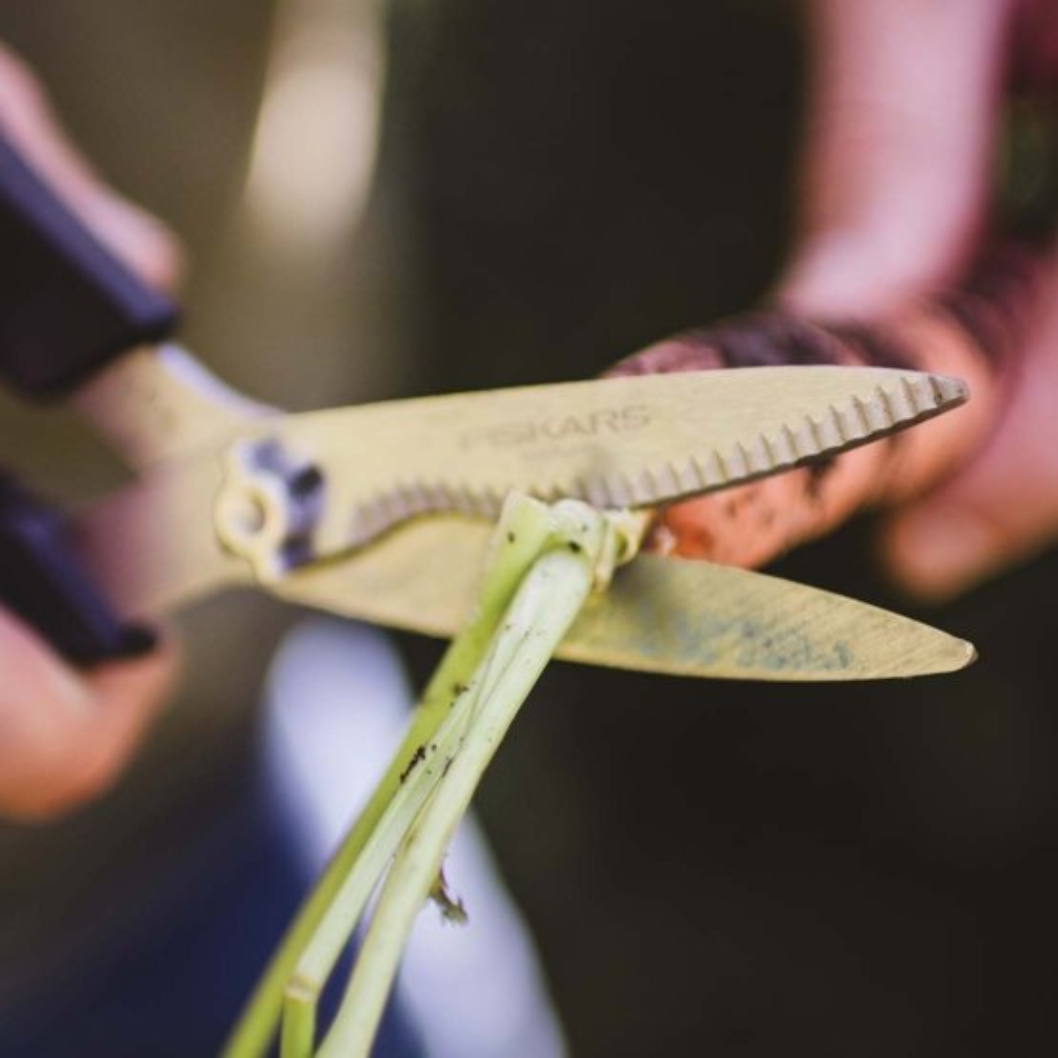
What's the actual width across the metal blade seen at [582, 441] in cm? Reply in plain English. The real-world width of the metal blade seen at [582, 441] is close to 1.4 centimetres.
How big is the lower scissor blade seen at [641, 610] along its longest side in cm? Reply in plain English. End to end, the lower scissor blade seen at [641, 610] spans about 8.3 centimetres.
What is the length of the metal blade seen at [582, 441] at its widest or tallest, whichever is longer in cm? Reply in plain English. Lengthwise, the metal blade seen at [582, 441] comes in at around 8.7 centimetres.
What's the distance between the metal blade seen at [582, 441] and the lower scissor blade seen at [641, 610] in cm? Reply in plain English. distance from the metal blade seen at [582, 441] to the lower scissor blade seen at [641, 610] is roughly 2.1 centimetres
